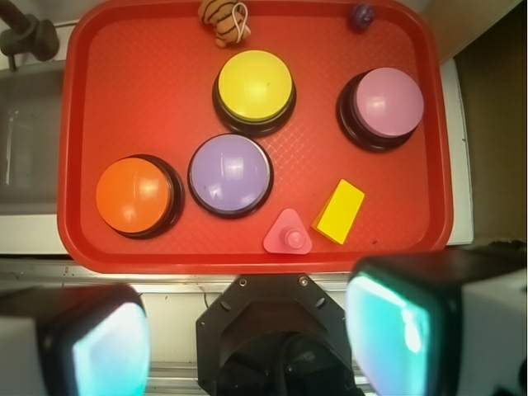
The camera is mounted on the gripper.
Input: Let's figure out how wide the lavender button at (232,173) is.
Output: 2.9 in
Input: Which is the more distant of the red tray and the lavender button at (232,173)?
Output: the red tray
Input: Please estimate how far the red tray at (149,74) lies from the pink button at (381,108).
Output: 9.5 in
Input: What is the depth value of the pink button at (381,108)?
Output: 10.0 in
